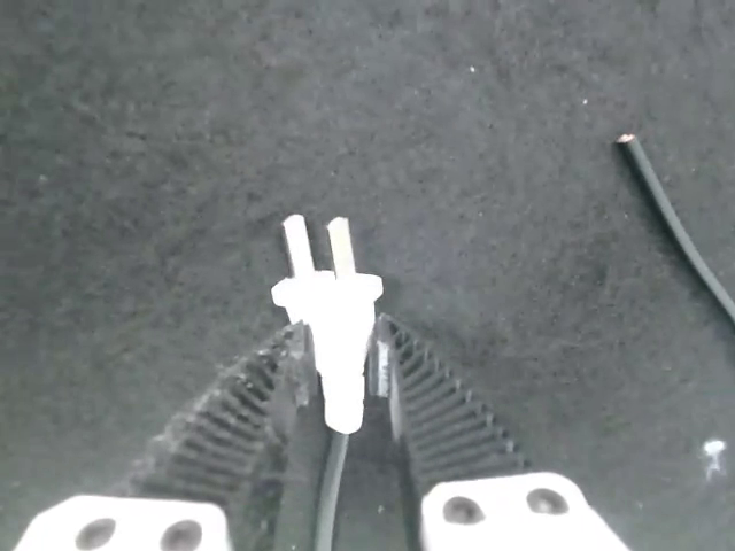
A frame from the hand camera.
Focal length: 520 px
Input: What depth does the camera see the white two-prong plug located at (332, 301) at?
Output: 120 millimeters
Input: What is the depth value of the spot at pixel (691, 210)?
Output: 137 millimeters
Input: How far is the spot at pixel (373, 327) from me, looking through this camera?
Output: 123 millimeters
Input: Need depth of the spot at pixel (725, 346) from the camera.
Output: 147 millimeters
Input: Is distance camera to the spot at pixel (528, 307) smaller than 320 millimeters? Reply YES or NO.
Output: YES
